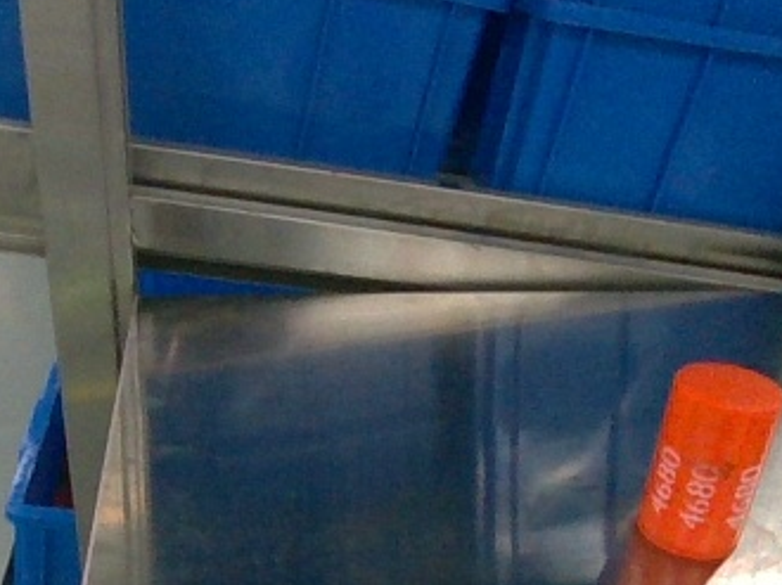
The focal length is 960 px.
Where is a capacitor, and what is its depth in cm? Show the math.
Pixel: (712, 460)
Endpoints: (679, 557), (737, 366)
Apparent size = sqrt((737 - 679)^2 + (557 - 366)^2) = 200 px
True size ≈ 9.4 cm
Depth = focal length * true size / apparent size = 960 * 9.4 / 200 = 45.1 cm
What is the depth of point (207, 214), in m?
0.720
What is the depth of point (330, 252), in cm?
74.1
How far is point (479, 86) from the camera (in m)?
0.853
